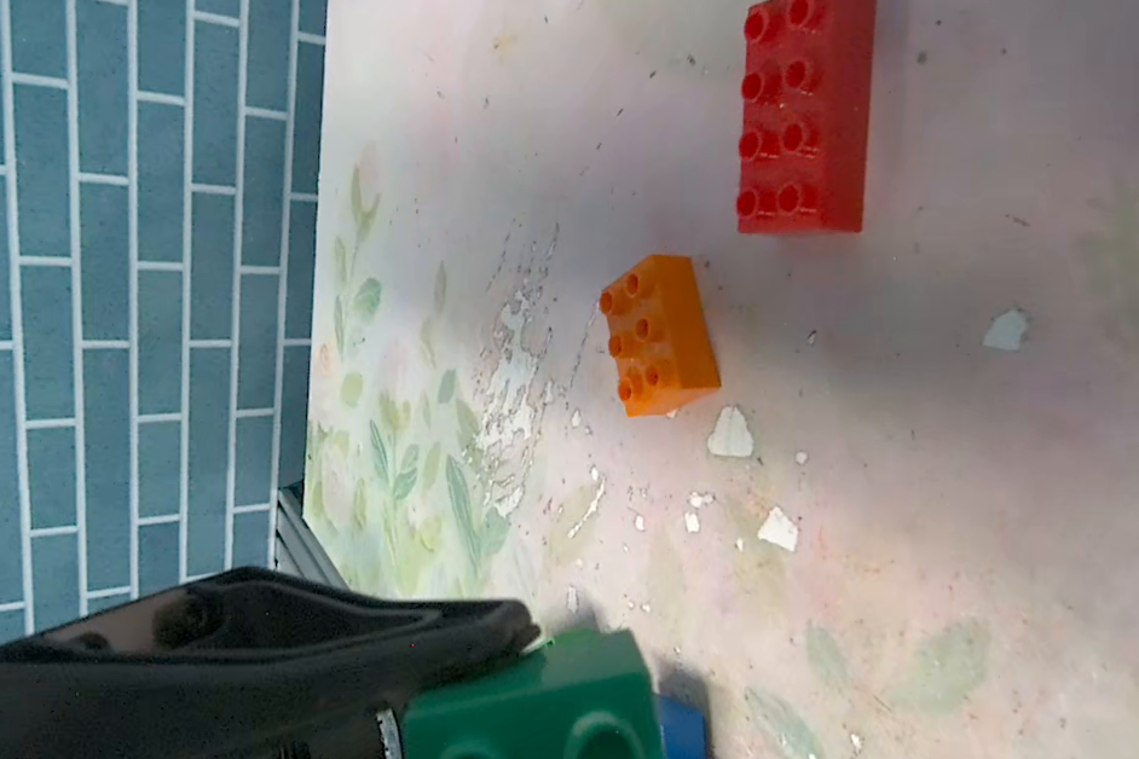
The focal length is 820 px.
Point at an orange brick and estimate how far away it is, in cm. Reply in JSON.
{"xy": [658, 345], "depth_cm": 29.3}
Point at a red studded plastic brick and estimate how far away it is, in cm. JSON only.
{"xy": [810, 27], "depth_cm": 23.1}
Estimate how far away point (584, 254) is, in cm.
36.1
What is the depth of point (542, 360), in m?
0.392
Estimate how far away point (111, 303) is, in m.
0.656
